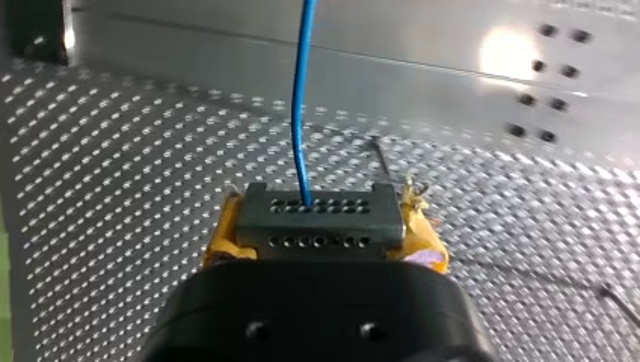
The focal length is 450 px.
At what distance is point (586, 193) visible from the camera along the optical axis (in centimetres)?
45.4

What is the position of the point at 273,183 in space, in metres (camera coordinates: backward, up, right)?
(-0.455, 0.003, -0.045)

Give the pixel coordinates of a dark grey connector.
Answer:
[317, 219]

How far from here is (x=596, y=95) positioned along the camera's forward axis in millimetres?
417

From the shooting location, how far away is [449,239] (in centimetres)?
47.6

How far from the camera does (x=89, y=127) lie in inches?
17.16

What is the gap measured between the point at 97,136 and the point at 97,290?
182mm

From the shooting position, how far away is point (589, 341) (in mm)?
522

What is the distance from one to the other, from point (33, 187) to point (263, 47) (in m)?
0.279

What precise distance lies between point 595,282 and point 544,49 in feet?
0.866

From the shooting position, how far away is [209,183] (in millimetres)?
456

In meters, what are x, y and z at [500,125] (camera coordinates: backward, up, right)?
(-0.429, 0.057, 0.172)

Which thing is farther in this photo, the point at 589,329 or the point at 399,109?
the point at 589,329

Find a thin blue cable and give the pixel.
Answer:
(299,97)

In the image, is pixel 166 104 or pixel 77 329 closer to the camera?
pixel 166 104

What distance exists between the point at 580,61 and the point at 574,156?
90 mm

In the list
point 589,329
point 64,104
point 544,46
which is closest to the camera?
point 544,46

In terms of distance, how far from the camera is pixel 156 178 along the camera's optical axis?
1.494ft

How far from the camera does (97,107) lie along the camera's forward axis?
42.9cm
